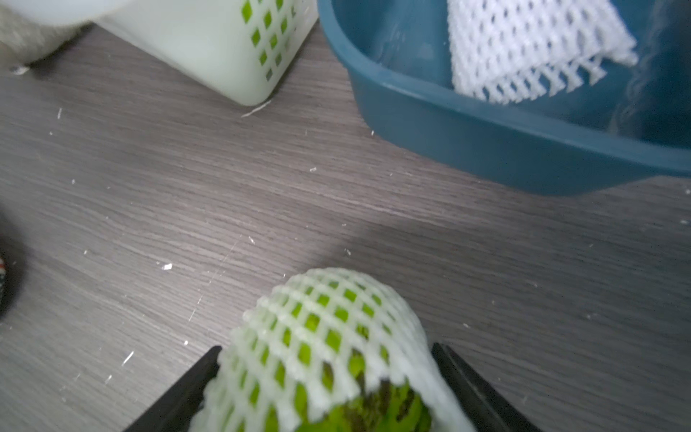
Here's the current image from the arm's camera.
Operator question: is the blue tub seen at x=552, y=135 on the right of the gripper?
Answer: Yes.
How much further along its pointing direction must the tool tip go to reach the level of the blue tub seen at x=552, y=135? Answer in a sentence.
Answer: The approach depth from the fingertips to the blue tub seen at x=552, y=135 is about 0.007 meters.
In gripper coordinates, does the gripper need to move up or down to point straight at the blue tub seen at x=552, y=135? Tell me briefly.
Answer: Shift up.
